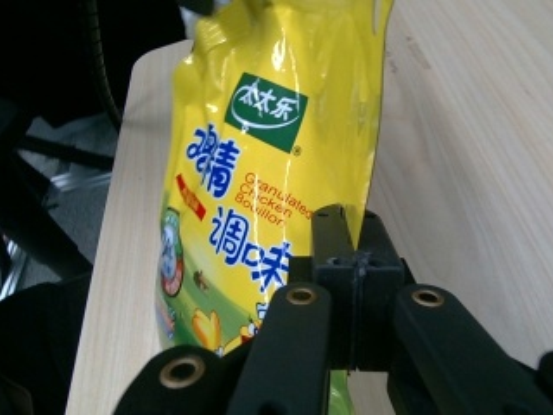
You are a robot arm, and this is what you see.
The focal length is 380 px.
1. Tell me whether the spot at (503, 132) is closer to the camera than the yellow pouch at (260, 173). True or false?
false
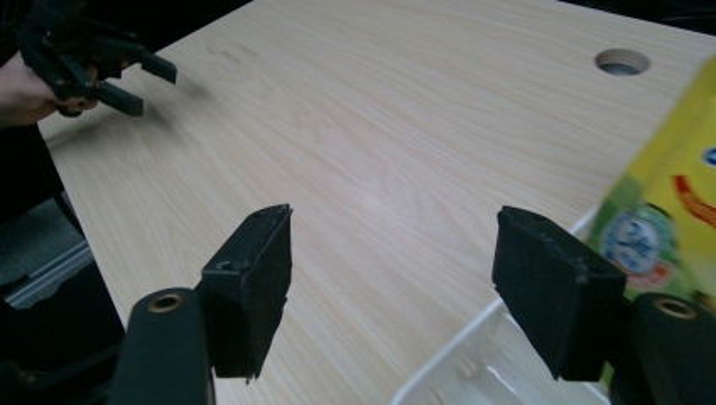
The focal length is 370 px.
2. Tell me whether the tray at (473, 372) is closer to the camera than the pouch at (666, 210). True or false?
false
